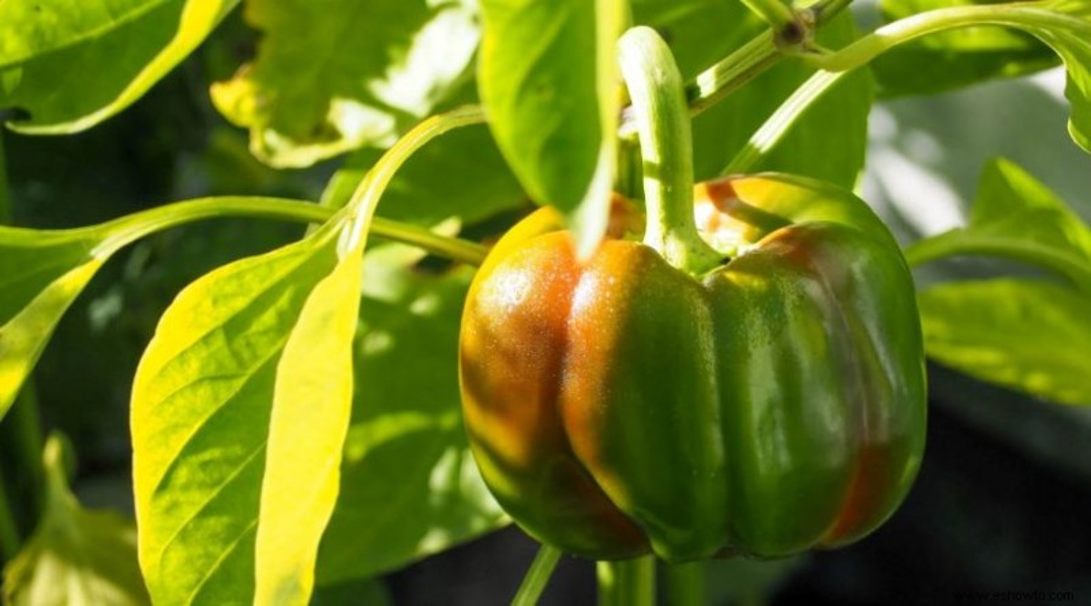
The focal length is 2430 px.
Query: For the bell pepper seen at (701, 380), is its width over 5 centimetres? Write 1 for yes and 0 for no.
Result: 1
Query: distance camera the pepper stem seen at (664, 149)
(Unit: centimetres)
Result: The camera is 39.4 centimetres from the pepper stem seen at (664, 149).
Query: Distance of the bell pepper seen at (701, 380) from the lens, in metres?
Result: The bell pepper seen at (701, 380) sits about 0.393 metres away.
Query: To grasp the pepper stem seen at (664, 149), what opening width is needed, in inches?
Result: Roughly 0.3 inches.
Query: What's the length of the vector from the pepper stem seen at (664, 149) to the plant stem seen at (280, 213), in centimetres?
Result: Roughly 8.0 centimetres in a straight line.
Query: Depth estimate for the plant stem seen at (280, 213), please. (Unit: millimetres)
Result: Looks like 437 millimetres.
